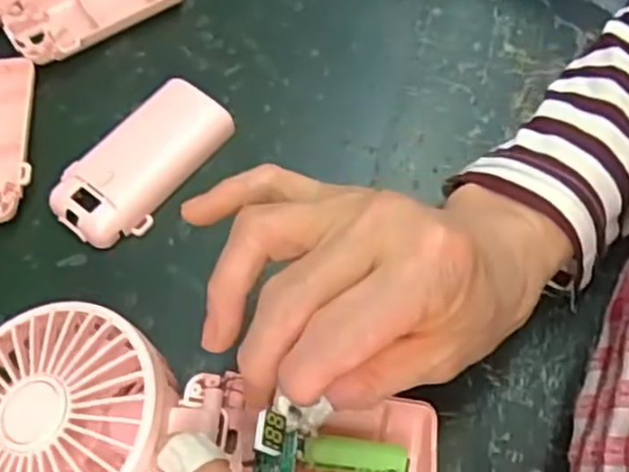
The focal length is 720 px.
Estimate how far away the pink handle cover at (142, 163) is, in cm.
35.8
